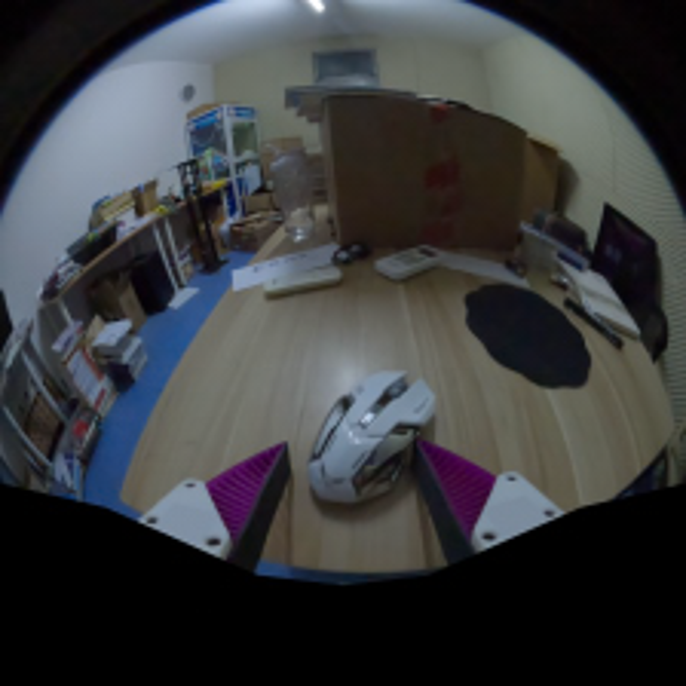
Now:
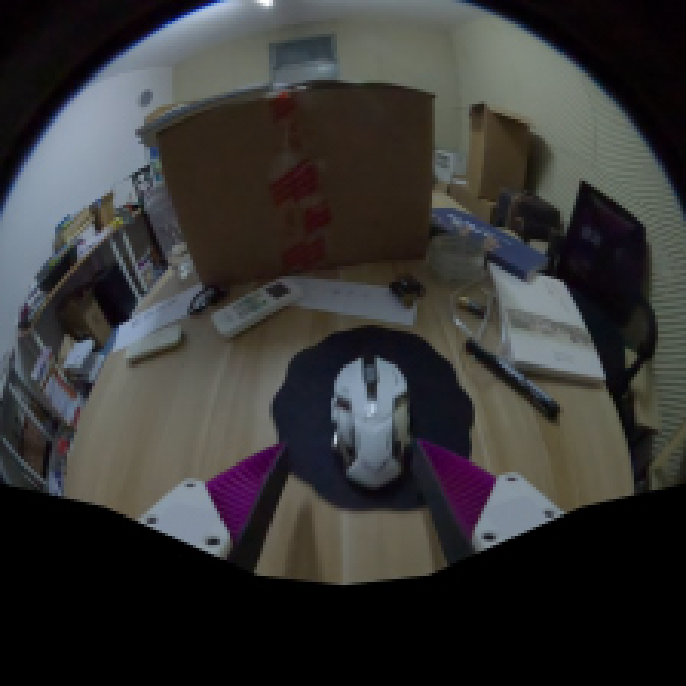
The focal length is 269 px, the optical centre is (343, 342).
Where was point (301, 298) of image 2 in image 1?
[446, 260]
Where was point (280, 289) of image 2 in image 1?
[428, 252]
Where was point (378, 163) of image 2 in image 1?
[495, 173]
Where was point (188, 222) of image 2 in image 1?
[346, 181]
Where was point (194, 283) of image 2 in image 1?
[321, 245]
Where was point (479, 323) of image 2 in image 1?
[565, 292]
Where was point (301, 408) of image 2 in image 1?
[490, 326]
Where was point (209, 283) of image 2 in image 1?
[353, 241]
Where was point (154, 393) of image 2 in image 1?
[329, 318]
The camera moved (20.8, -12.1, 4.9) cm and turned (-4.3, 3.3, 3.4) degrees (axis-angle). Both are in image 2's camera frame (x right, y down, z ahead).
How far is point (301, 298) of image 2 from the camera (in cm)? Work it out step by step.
Match in image 1: (446, 260)
Lens distortion: too large to triangulate
Estimated depth ~ 39.1 cm
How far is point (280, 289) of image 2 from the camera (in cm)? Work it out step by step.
Match in image 1: (428, 252)
Lens distortion: too large to triangulate
Estimated depth ~ 38.4 cm
